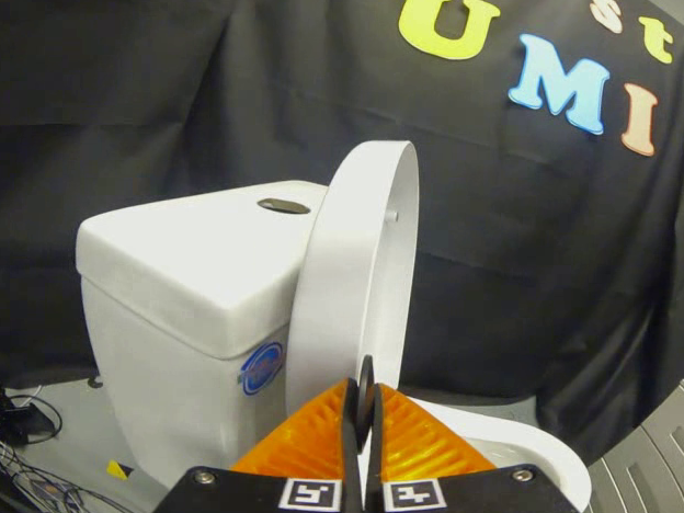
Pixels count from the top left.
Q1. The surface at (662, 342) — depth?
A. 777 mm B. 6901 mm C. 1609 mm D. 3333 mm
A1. A

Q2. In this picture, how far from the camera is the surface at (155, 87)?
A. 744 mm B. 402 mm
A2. A

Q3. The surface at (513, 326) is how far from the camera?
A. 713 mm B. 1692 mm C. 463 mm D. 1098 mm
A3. D

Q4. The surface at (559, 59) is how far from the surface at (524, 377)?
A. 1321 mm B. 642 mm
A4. A

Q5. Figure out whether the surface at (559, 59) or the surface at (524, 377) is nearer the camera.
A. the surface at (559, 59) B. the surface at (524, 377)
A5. A

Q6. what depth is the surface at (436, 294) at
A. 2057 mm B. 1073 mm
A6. B

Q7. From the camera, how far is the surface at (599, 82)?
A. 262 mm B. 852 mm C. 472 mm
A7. B

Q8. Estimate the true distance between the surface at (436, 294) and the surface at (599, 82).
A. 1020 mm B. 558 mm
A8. A

